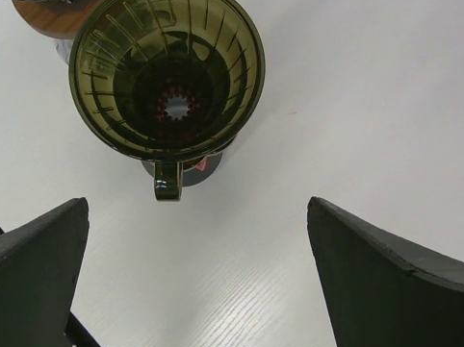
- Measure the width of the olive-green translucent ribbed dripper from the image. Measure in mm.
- 104 mm
